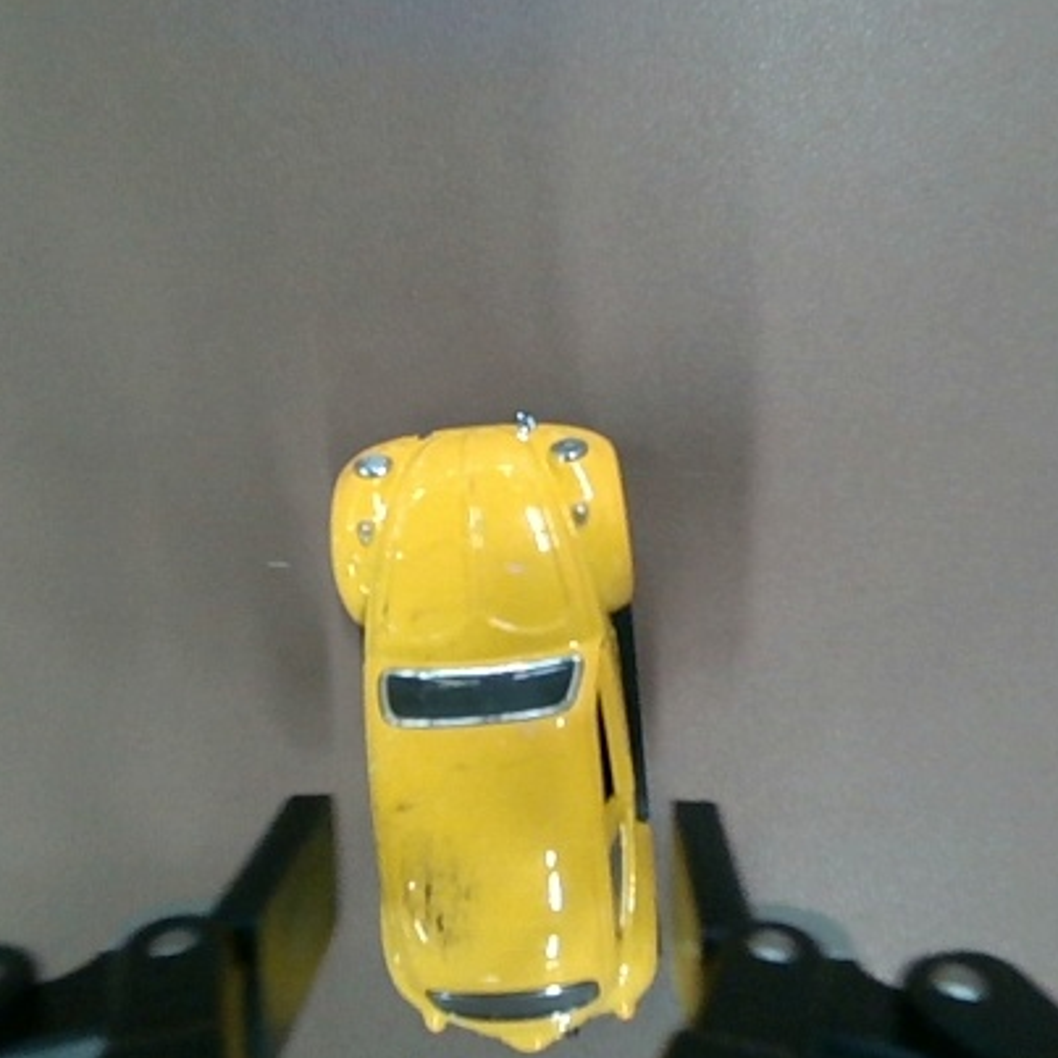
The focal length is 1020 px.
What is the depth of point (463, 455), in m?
0.155
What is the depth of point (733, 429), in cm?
17.4
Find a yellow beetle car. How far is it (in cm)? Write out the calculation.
Pixel: (479, 536)
Opposite edges: (465, 428), (542, 1045)
Span in pixels = √((542 - 465)² + (1045 - 428)²) = 622 px
Actual span ≈ 9.7 cm
Distance = focal length × actual span / span in pixels = 1020 × 9.7 / 622 = 15.9 cm
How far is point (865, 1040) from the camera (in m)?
0.105
